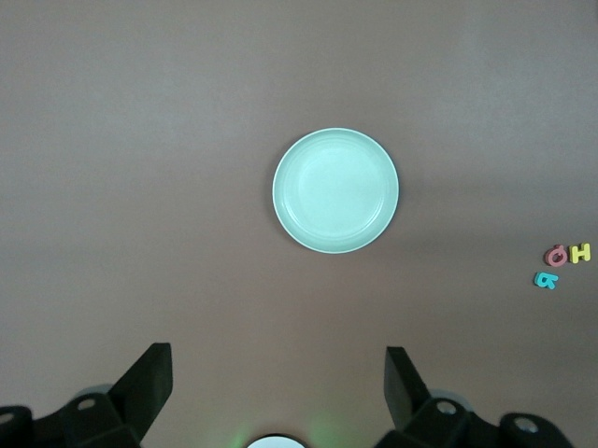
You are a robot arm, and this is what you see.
Find the real distance, not the image one, between pixel column 163, row 210 and pixel column 387, row 425. Answer: about 58.0 cm
Now find how far the pale green plate seen at column 334, row 190 is from pixel column 363, row 77. Answer: about 18.0 cm
the camera and the pale green plate seen at column 334, row 190 more than 80 cm apart? Answer: no
Which has the lower depth value, pixel column 387, row 425 or pixel column 163, row 210? Answer: pixel column 163, row 210
Give me the direct distance from pixel column 220, row 48 to pixel column 108, row 254. Answer: about 38.7 cm
What distance separates pixel column 363, row 77 from the camera? Answer: about 55.8 cm
Please report the distance between the lens and pixel column 220, row 48. Answer: about 54.7 cm
